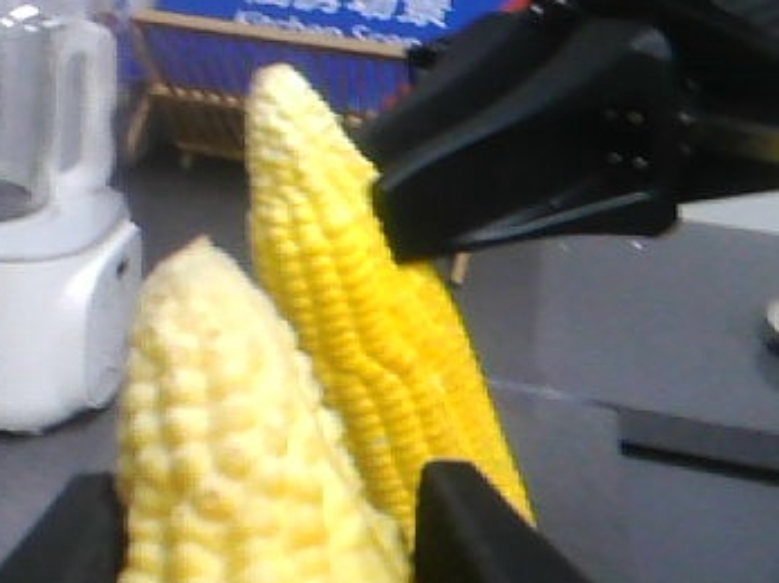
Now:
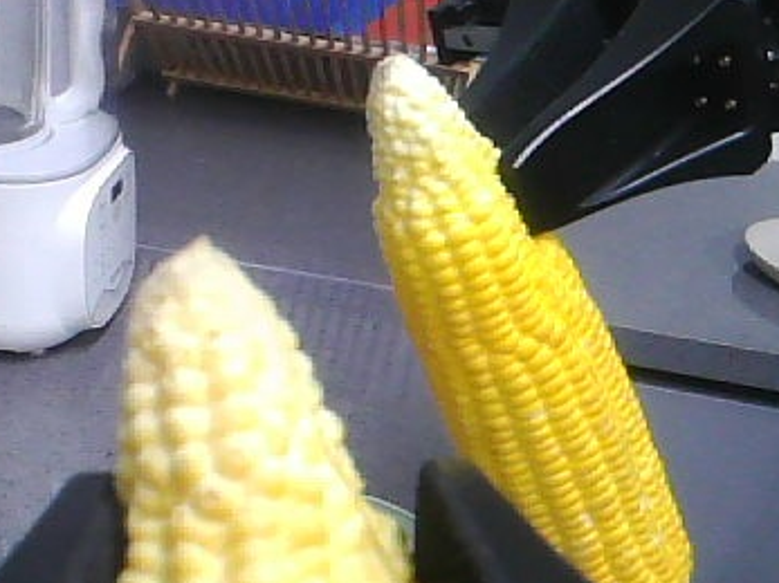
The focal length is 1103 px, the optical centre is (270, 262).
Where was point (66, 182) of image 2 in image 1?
[70, 261]
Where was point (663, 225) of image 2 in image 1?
[685, 311]
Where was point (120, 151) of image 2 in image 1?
[126, 229]
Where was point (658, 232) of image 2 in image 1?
[681, 318]
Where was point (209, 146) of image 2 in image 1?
[223, 221]
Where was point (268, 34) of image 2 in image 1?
hidden
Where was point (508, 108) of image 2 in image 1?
moved
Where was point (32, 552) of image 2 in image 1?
on the gripper
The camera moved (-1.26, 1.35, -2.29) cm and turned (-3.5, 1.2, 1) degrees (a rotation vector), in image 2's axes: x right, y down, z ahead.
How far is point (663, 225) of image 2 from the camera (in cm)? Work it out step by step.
In image 1: (685, 311)
Lens distortion: small
Corrected for the turn = (685, 311) rotated by (3.5, -1.2, -1) degrees = (659, 236)
Disparity in y = 236 - 225 = 11 px
Pixels from centre = 236 - 262 = -26 px
Depth = (focal length * move down - pixels from centre * move ahead) / disparity = (1103 * 1.35 - (-26) * (-2.29)) / 11 = (1489.05 - 59.54) / 11 = 1429.51 / 11 = 130.0 cm
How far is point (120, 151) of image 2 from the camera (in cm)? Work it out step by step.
In image 1: (126, 229)
Lens distortion: small
Corrected for the turn = (126, 229) rotated by (3.5, -1.2, -1) degrees = (101, 164)
Disparity in x = 101 - 120 = -19 px
Pixels from centre = 101 - 270 = -169 px
Depth = (focal length * move right - pixels from centre * move ahead) / disparity = (1103 * (-1.26) - (-169) * (-2.29)) / (-19) = (-1389.78 - 387.01) / (-19) = -1776.79 / (-19) = 93.5 cm
